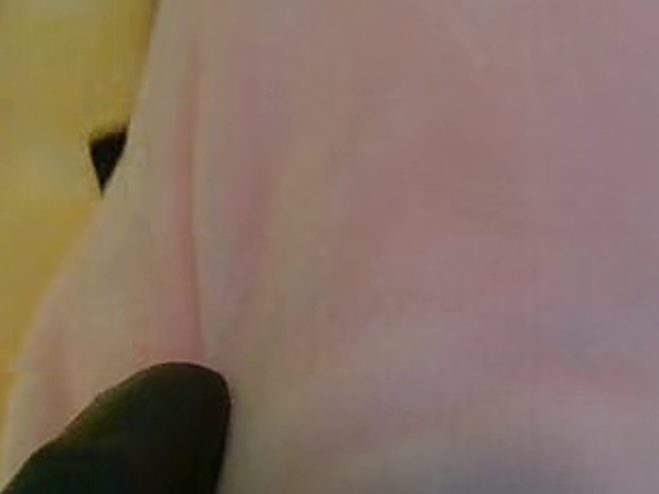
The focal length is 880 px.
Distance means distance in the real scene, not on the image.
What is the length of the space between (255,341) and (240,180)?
23 mm

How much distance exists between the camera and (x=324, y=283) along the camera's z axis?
0.097 meters

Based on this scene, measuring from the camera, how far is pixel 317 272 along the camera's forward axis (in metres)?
0.099

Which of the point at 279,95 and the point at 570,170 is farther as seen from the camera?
the point at 279,95

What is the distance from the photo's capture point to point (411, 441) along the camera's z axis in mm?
78

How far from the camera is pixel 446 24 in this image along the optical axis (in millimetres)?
103

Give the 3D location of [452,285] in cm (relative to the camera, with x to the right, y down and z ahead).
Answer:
(1.3, 0.4, 8.8)

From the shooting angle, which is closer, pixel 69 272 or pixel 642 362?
pixel 642 362

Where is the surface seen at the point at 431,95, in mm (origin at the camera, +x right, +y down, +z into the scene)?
(12, -17, 101)

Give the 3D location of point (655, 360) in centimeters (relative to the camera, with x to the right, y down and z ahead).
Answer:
(3.3, 1.1, 8.3)

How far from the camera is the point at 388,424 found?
81 millimetres

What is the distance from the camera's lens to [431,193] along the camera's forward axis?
9.6 cm

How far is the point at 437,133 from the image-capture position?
9.9 centimetres

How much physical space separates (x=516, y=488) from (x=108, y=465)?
3.6 cm

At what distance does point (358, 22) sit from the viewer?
110mm

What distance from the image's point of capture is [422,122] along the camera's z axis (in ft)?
0.328

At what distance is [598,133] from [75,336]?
7.4 cm

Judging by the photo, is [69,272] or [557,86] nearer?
[557,86]

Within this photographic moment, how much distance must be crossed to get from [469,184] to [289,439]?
34mm

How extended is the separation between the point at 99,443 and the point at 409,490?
0.091ft

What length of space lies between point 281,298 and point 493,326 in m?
0.027
